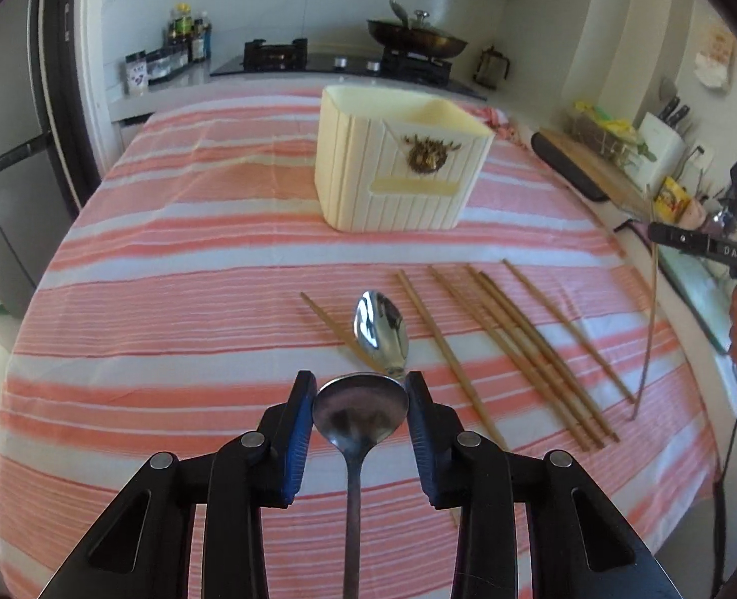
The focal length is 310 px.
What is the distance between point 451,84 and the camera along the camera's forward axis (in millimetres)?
775

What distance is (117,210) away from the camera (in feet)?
0.939

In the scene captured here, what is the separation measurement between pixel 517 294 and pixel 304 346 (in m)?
0.224

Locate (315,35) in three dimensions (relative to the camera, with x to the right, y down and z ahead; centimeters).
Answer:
(-18.7, -99.2, 84.3)

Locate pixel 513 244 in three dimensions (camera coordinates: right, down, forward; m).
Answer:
(0.183, -0.069, 0.359)

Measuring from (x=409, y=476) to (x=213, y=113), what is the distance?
666 mm

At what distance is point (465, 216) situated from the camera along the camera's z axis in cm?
37.6

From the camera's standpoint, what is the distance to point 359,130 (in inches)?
9.02

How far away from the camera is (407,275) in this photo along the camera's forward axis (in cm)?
29.1

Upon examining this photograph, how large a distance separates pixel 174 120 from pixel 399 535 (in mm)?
727

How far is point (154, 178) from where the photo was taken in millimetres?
334

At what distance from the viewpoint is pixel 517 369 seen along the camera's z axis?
9.65 inches

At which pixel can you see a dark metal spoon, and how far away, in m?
(357, 416), 0.109 m

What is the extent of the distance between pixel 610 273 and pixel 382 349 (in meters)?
0.404

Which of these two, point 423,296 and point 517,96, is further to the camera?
point 517,96

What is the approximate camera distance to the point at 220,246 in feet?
0.894

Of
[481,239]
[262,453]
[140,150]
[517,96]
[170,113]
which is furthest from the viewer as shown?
[517,96]

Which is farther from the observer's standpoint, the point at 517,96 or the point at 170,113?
the point at 517,96

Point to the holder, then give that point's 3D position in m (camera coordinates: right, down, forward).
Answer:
(401, 164), at (0.031, -0.122, 0.263)
